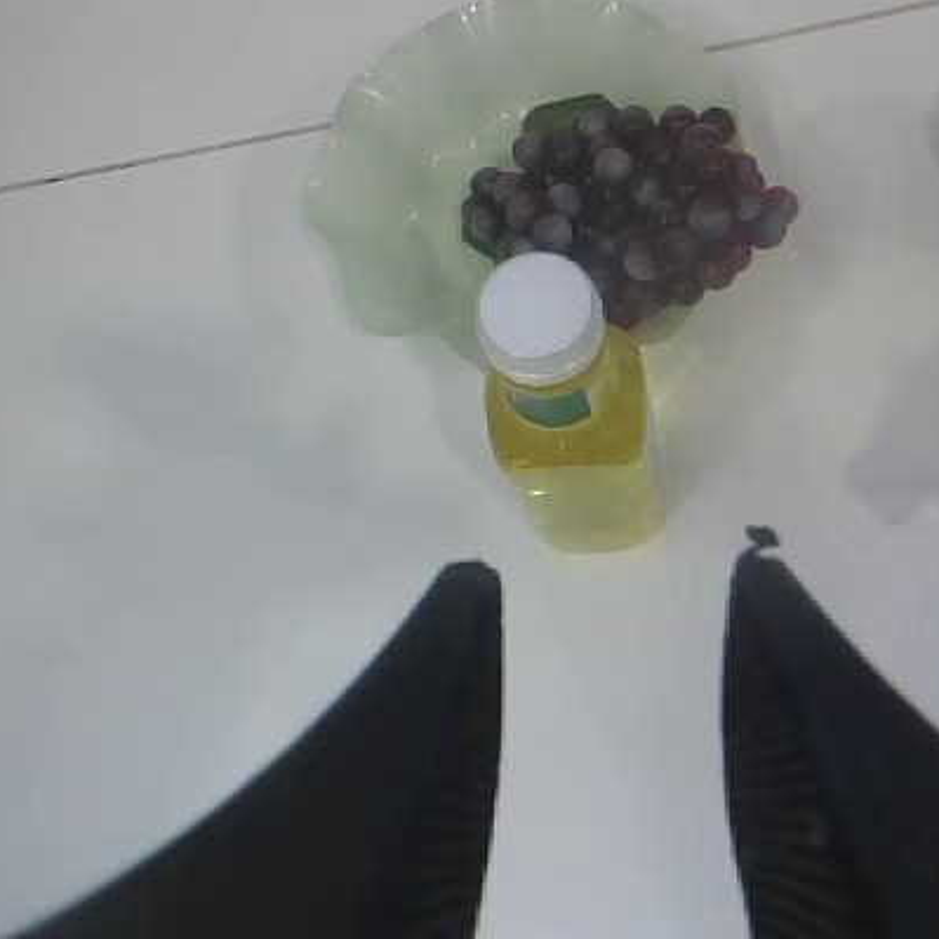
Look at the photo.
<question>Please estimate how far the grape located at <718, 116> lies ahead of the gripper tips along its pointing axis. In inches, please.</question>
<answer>17.5 inches</answer>
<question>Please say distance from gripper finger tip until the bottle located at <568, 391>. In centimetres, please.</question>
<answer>27.0 centimetres</answer>
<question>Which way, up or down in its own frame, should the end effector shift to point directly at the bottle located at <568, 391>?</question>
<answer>Down</answer>
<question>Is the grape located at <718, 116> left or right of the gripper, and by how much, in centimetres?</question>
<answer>Right 5.4 centimetres</answer>
